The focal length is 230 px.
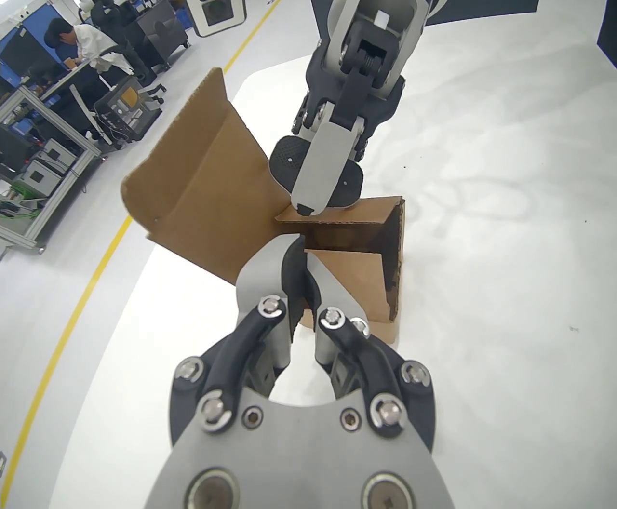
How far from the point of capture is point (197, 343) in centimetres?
24.8

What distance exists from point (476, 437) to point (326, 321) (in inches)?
6.03

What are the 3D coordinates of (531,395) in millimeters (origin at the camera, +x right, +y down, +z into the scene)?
(153, 91, 138)

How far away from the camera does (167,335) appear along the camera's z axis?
10.48 inches

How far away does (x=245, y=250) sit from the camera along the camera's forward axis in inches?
5.35

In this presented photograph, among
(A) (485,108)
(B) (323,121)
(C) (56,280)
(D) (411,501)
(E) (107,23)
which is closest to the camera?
(D) (411,501)

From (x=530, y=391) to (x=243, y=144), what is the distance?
242 millimetres

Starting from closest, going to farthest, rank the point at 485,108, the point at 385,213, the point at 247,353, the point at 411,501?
the point at 411,501 < the point at 247,353 < the point at 385,213 < the point at 485,108

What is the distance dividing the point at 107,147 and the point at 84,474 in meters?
3.246

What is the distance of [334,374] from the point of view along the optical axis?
0.085 meters

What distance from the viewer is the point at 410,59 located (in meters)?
0.341

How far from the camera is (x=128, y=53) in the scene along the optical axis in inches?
92.25

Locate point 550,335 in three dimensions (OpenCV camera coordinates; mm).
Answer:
(176, 55, 149)

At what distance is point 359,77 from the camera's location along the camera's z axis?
0.104m

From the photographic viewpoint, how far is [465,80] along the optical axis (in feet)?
0.929

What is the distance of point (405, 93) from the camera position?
310 millimetres

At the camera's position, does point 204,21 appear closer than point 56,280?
Yes

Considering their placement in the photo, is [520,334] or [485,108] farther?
[485,108]

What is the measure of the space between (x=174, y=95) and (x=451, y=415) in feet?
11.448

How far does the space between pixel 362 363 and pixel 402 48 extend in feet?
0.497

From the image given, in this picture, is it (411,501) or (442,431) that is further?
(442,431)

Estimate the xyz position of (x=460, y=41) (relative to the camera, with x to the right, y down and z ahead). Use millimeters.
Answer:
(247, -335, 323)

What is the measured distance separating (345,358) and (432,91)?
373 mm
